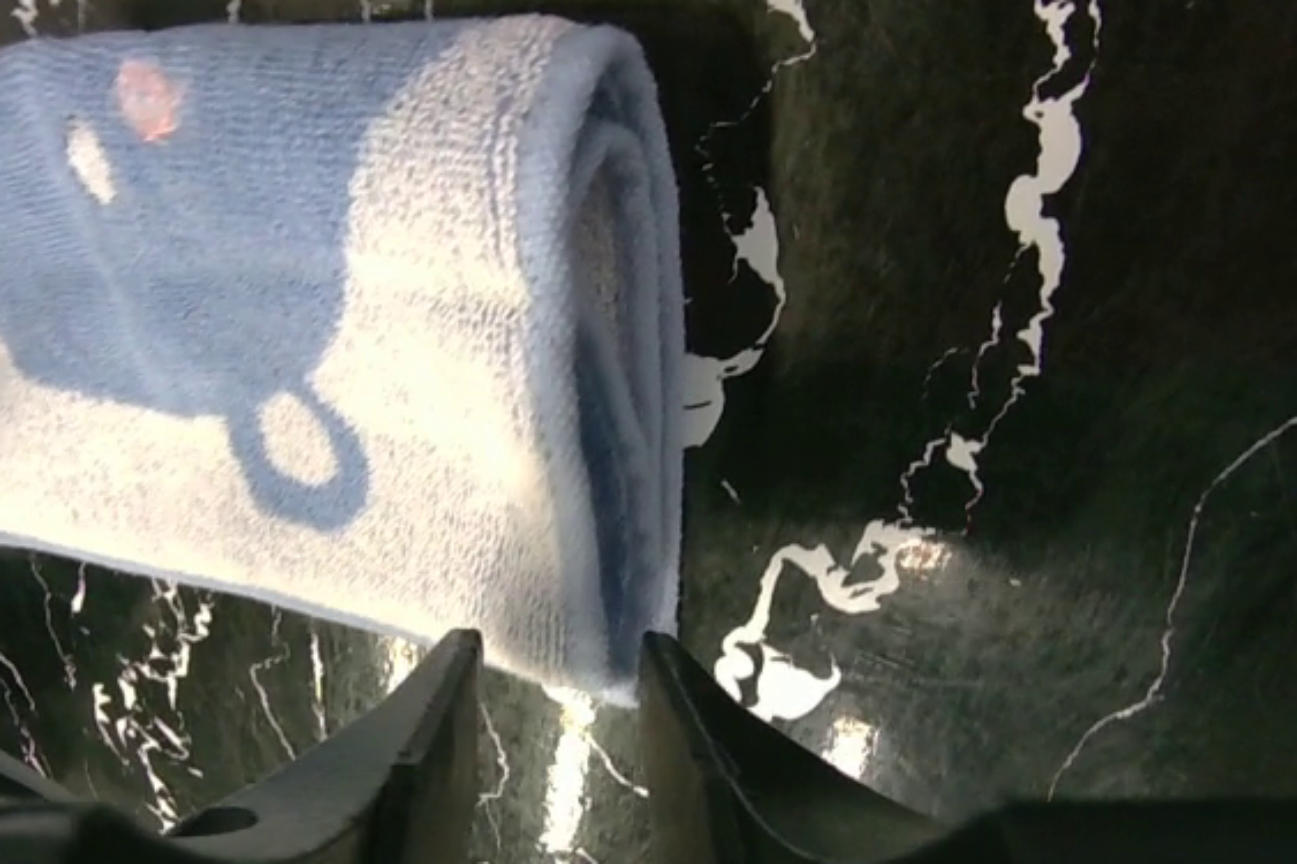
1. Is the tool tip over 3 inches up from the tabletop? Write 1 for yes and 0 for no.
0.
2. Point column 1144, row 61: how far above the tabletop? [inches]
0.0
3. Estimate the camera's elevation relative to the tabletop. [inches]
5.5
